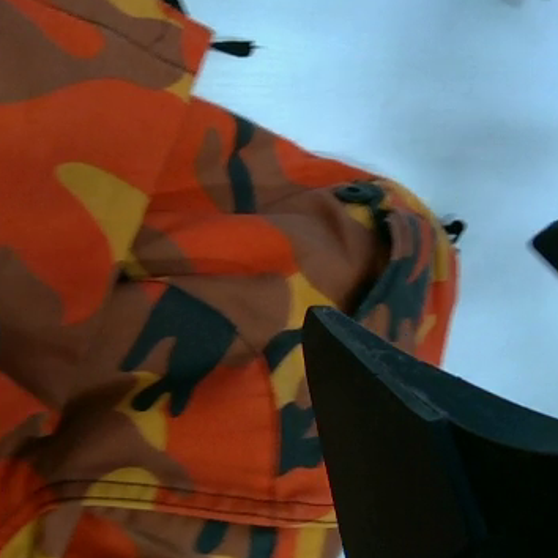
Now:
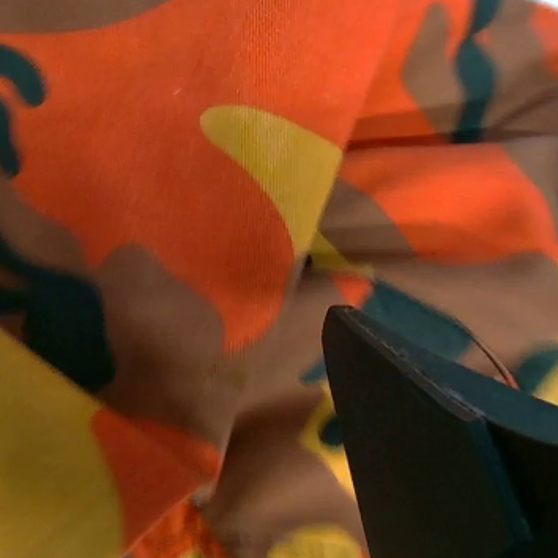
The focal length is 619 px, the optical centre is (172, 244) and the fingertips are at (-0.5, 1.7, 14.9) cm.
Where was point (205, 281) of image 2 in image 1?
[52, 277]
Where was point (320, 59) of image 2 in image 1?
[133, 140]
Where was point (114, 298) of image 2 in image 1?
out of view
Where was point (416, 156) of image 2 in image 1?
[200, 217]
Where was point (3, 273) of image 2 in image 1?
out of view
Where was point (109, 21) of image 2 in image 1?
[4, 102]
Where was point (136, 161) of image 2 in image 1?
[11, 192]
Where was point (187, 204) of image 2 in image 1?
[43, 224]
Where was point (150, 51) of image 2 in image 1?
[28, 124]
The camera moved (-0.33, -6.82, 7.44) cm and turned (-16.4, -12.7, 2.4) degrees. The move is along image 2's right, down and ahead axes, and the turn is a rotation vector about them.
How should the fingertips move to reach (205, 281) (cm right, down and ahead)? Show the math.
Same point in image 1: (52, 277)
Lens distortion: small
With the camera's turn undone = (52, 277) rotated by (16.4, 12.7, -2.4) degrees = (188, 100)
Shift in y = 100 - 281 = -181 px
Pixels from centre = 100 - 244 = -144 px
Depth = (focal length · move down - pixels from centre · move ahead) / shift = (619 · (-6.82) - (-144) · 7.44) / (-181) = (-4221.58 - (-1071.36)) / (-181) = -3150.22 / (-181) = 17.4 cm
Right of the camera = (x - centre x) · depth / focal length = (205 - 172) · 17.4 / 619 = 0.9 cm
Down from the camera = (y - centre y) · depth / focal length = (281 - 244) · 17.4 / 619 = 1.0 cm
Offset = (right, down, depth) - fingertips = (0.9, 1.0, 17.4) - (-0.5, 1.7, 14.9) = (1.4, -0.7, 2.5) cm
Between the fingers? no
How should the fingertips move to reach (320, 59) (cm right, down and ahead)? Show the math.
Same point in image 1: (133, 140)
Lens distortion: small
With the camera's turn undone = (133, 140) rotated by (16.4, 12.7, -2.4) degrees = (266, -61)
Shift in y = -61 - 59 = -120 px
Pixels from centre = -61 - 244 = -305 px
Depth = (focal length · move down - pixels from centre · move ahead) / shift = (619 · (-6.82) - (-305) · 7.44) / (-120) = (-4221.58 - (-2269.2)) / (-120) = -1952.38 / (-120) = 16.3 cm
Right of the camera = (x - centre x) · depth / focal length = (320 - 172) · 16.3 / 619 = 3.9 cm
Down from the camera = (y - centre y) · depth / focal length = (59 - 244) · 16.3 / 619 = -4.9 cm
Offset = (right, down, depth) - fingertips = (3.9, -4.9, 16.3) - (-0.5, 1.7, 14.9) = (4.4, -6.6, 1.4) cm
Between the fingers? no
